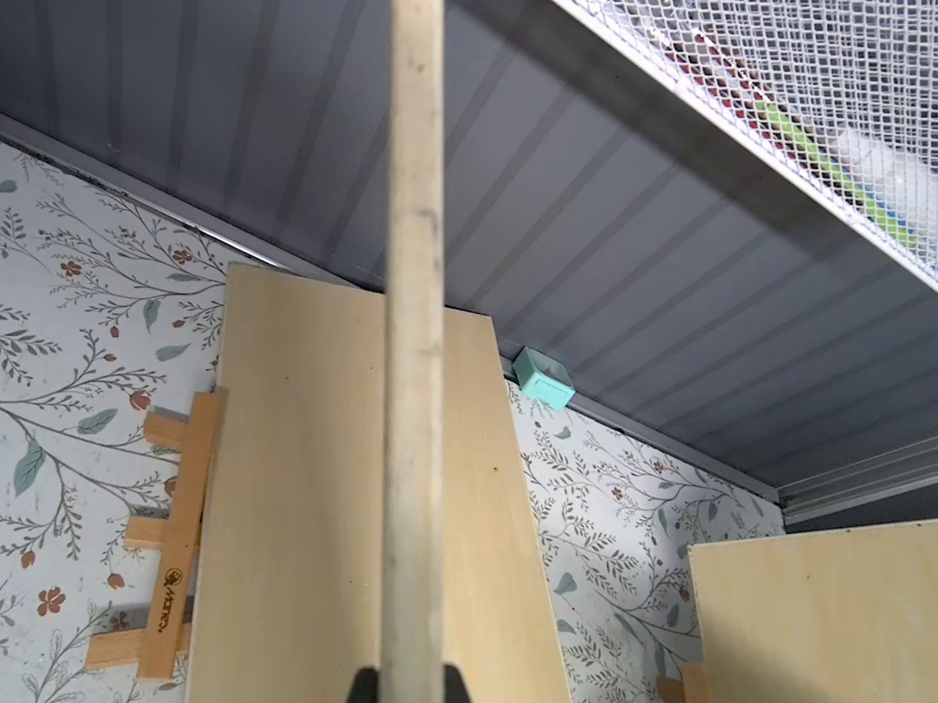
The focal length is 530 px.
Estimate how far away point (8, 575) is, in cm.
35.2
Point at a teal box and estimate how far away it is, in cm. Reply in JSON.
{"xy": [543, 379], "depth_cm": 60.5}
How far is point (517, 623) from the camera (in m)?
0.425
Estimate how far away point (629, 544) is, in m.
0.598
